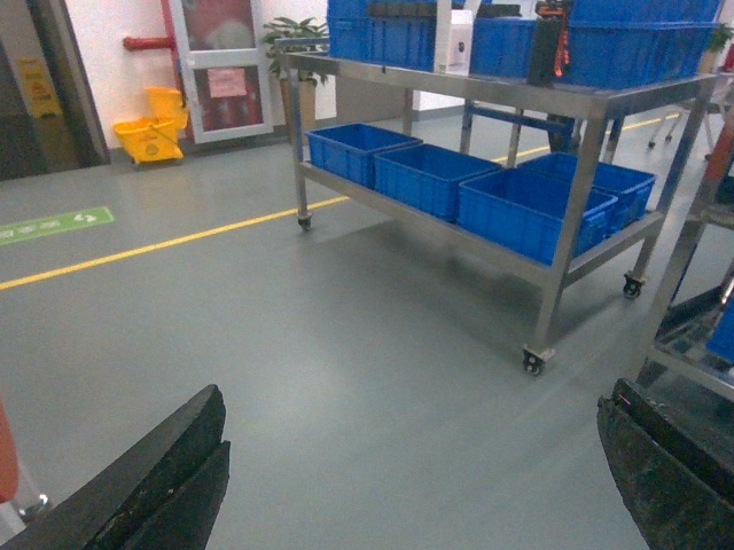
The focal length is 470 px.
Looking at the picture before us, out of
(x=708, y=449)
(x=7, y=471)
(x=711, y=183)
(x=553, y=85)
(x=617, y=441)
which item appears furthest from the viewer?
(x=553, y=85)

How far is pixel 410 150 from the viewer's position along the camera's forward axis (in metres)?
2.109

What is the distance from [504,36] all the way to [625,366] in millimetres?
1202

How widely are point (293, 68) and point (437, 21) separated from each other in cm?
86.5

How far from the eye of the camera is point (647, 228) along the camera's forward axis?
5.755 ft

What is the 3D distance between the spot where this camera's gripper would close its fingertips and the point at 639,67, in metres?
1.552

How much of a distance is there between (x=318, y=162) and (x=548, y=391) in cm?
150.4

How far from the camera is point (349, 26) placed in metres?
2.001

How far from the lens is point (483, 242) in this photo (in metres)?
1.595

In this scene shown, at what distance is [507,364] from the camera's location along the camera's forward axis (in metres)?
1.645

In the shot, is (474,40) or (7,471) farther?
(474,40)

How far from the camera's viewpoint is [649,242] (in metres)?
1.898

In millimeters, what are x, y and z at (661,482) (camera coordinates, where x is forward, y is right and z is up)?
(85, 52, -37)

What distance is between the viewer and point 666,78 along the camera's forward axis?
4.671 feet

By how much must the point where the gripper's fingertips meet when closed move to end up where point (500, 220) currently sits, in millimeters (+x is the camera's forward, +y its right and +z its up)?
(1447, 400, 242)

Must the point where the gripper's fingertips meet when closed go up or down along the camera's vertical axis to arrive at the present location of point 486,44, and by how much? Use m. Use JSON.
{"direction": "up", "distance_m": 0.837}

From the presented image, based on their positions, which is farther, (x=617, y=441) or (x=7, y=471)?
(x=7, y=471)

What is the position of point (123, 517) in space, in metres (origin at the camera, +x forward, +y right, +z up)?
(0.067, -0.037, -0.034)

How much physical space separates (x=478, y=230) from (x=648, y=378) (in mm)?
780

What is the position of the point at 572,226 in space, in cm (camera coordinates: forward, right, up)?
(130.2, 54.8, 16.9)

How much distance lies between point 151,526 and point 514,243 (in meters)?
1.550

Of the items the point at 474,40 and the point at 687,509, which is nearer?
the point at 687,509

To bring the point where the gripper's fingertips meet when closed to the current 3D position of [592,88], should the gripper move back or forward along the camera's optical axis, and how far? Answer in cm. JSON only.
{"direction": "forward", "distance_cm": 124.2}

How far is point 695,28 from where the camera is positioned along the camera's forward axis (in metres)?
1.346

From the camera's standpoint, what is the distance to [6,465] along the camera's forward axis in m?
0.691

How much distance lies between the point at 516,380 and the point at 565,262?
45.5 centimetres

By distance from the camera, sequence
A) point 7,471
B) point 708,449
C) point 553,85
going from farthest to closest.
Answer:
1. point 553,85
2. point 7,471
3. point 708,449
